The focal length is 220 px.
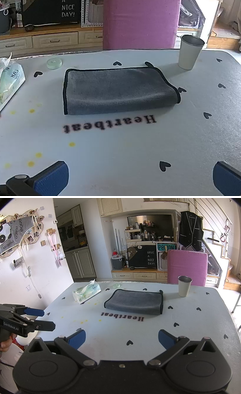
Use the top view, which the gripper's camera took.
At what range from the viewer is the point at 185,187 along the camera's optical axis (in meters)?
0.390

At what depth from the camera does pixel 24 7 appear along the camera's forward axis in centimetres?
193.0

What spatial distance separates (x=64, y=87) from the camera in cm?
56.2

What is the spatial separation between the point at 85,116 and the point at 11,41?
1.938m

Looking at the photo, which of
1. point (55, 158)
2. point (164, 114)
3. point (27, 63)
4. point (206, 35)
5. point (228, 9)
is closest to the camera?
point (55, 158)

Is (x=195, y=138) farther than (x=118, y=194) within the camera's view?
Yes

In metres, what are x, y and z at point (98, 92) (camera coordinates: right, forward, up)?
(-0.059, 0.572, 0.015)

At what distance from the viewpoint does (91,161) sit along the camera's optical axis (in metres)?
0.424

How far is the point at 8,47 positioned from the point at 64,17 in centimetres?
66.1

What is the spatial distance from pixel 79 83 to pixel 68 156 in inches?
9.05

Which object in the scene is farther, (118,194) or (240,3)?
(240,3)

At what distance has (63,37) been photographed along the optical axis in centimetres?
215.5

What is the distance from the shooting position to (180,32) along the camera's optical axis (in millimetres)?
2466

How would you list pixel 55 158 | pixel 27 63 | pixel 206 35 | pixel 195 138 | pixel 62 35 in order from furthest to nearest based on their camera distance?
pixel 206 35
pixel 62 35
pixel 27 63
pixel 195 138
pixel 55 158

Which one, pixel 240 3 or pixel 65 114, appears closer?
pixel 65 114

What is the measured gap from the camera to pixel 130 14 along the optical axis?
6.302 feet

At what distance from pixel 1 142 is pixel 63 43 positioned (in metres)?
1.914

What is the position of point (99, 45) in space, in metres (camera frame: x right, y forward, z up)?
(-0.231, 2.320, 0.566)

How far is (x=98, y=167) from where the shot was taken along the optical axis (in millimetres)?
414

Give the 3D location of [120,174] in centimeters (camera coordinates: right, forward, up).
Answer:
(-0.1, 40.5, -14.8)

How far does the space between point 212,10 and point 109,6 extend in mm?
1306

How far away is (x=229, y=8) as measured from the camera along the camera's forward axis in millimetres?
2812

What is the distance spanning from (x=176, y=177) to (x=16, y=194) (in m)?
0.381
